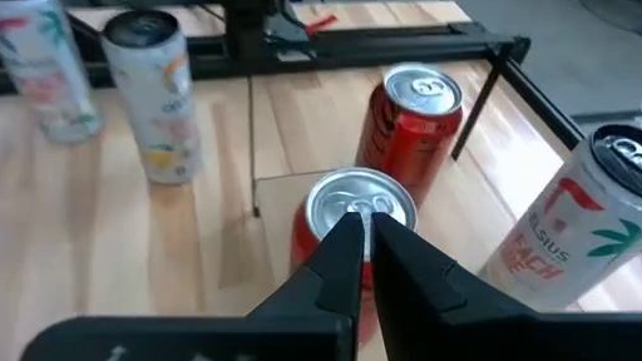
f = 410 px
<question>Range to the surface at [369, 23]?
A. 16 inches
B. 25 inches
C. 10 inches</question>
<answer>B</answer>
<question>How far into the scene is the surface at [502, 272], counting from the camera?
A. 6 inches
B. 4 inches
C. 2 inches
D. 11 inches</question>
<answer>D</answer>
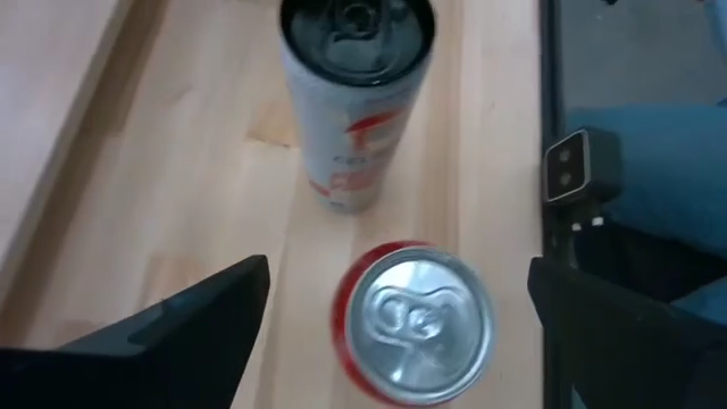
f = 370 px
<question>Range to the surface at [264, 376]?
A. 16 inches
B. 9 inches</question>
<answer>B</answer>
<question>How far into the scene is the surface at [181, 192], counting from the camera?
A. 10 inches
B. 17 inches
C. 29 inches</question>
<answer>A</answer>
